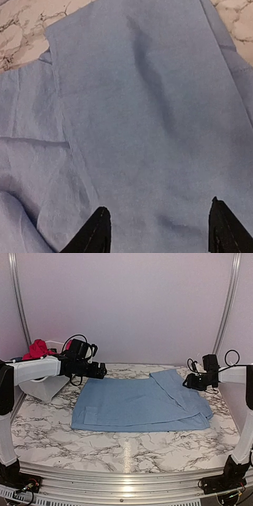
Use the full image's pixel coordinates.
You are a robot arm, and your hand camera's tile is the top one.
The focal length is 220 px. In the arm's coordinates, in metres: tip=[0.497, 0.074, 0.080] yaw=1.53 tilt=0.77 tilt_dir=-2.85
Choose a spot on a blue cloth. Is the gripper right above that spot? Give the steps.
Blue cloth: at (146, 103)
Going straight down, the gripper lands at: (180, 197)
Gap right in the image: about -0.025 m
Gap up in the image: about 0.074 m
Image right, in the arm's axes = (cos(yaw), sin(yaw)) = (cos(1.53), sin(1.53)) = (0.041, 0.999)
Image up, in the arm's axes = (-sin(yaw), cos(yaw)) = (-0.999, 0.041)
Move = gap right * image right + gap up * image up = -0.025 * (0.041, 0.999) + 0.074 * (-0.999, 0.041) = (-0.075, -0.022) m
New position = tip + move = (0.497, 0.074) + (-0.075, -0.022) = (0.422, 0.052) m
Distance to move = sqrt((-0.075)^2 + (-0.022)^2) = 0.078 m
Lined up (within 0.02 m)? 0.078 >= 0.02, so no
